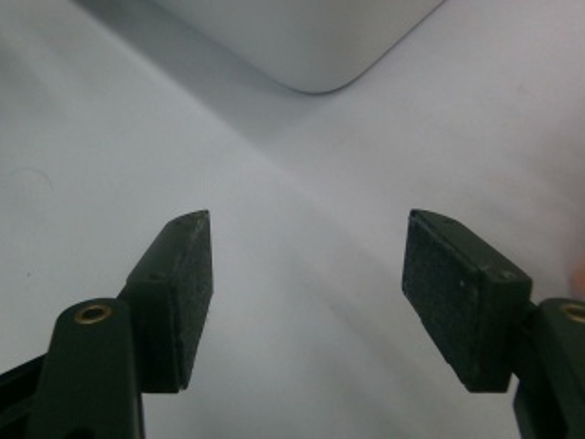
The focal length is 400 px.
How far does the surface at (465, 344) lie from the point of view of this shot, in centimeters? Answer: 7.8 cm.
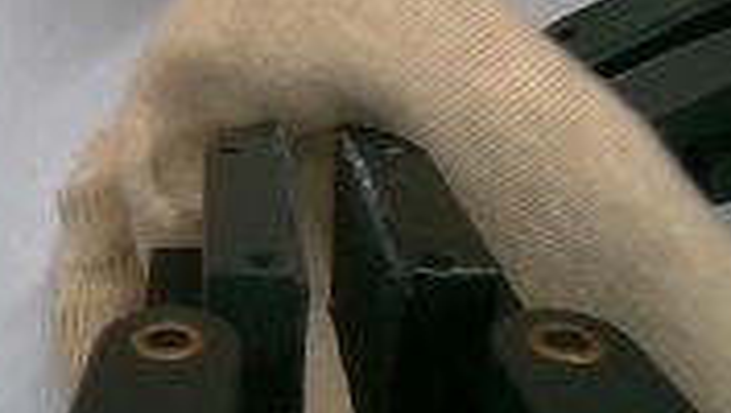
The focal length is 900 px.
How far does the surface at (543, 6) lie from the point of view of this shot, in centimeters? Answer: 19.1 cm.
